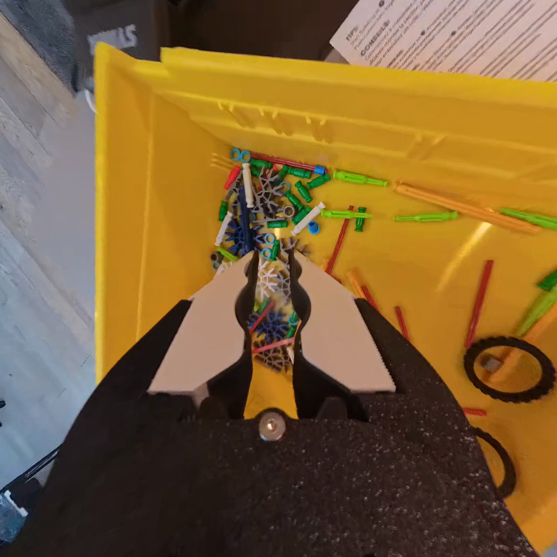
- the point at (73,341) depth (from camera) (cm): 150.6
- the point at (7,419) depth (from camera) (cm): 212.4
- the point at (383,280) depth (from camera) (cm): 17.7
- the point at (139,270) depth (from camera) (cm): 15.4
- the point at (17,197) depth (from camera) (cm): 136.3
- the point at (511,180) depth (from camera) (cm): 10.8
